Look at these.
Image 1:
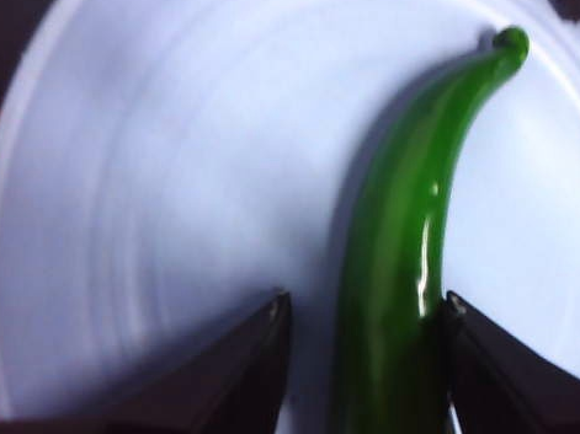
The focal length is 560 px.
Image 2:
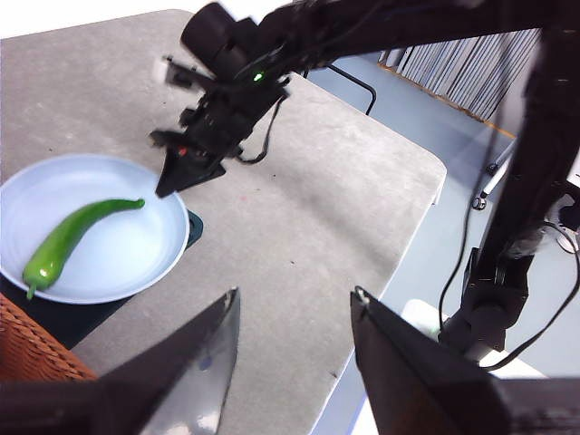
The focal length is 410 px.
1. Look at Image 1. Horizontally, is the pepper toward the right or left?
right
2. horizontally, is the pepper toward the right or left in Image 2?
left
